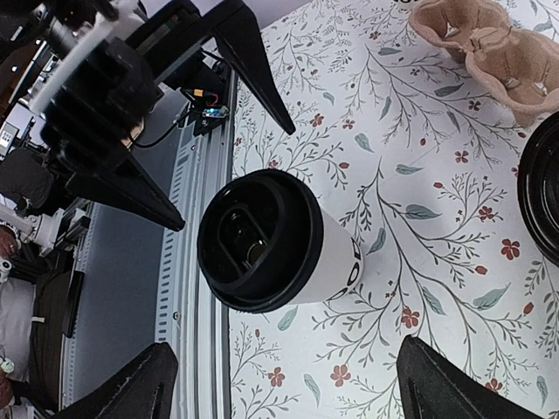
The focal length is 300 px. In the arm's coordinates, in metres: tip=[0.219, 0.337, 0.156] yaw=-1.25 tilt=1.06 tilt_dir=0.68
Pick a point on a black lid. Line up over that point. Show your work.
Black lid: pixel (538, 170)
Where the gripper would land: (386, 353)
Offset right in the image ≈ 0.129 m
Offset up in the image ≈ 0.076 m
Image right, in the arm's axes = (cos(yaw), sin(yaw)) = (cos(-1.25), sin(-1.25)) = (0.315, -0.949)
Image up, in the arm's axes = (-sin(yaw), cos(yaw)) = (0.949, 0.315)
Move = offset right × image right + offset up × image up = 0.129 × (0.315, -0.949) + 0.076 × (0.949, 0.315) = (0.113, -0.098) m
Goal = tip + move = (0.219, 0.337) + (0.113, -0.098) = (0.332, 0.239) m
Distance to move = √(0.113² + (-0.098)²) = 0.150 m
Lined up before moving (within 0.02 m)? 0.150 ≥ 0.02, so no
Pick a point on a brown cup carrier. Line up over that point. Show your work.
Brown cup carrier: pixel (511, 60)
Where the gripper would land: (386, 353)
Offset right in the image ≈ 0.191 m
Offset up in the image ≈ 0.221 m
Image right, in the arm's axes = (cos(yaw), sin(yaw)) = (cos(-1.25), sin(-1.25)) = (0.315, -0.949)
Image up, in the arm's axes = (-sin(yaw), cos(yaw)) = (0.949, 0.315)
Move = offset right × image right + offset up × image up = 0.191 × (0.315, -0.949) + 0.221 × (0.949, 0.315) = (0.270, -0.112) m
Goal = tip + move = (0.219, 0.337) + (0.270, -0.112) = (0.489, 0.225) m
Distance to move = √(0.270² + (-0.112)²) = 0.292 m
Lined up before moving (within 0.02 m)? 0.292 ≥ 0.02, so no
